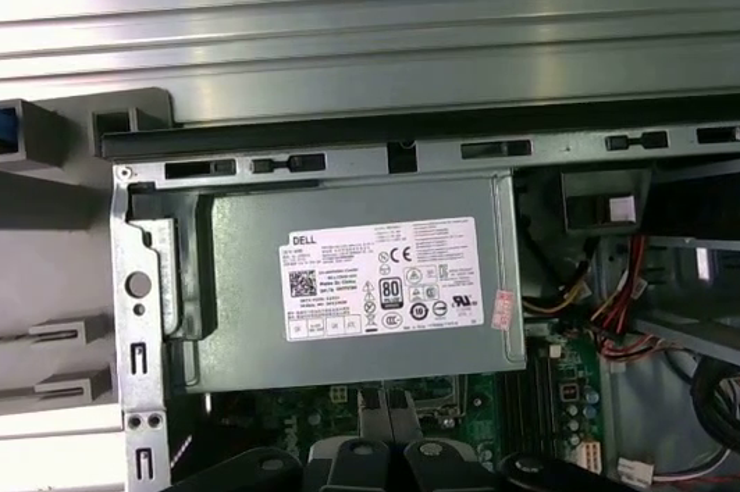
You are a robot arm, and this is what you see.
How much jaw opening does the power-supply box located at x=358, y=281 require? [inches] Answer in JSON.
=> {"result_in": 2.9}
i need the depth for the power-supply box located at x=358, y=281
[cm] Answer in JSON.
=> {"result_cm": 21.5}
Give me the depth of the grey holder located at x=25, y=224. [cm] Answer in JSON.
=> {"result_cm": 29.0}
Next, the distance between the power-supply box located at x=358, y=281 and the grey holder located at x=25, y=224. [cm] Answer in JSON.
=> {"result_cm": 19.1}
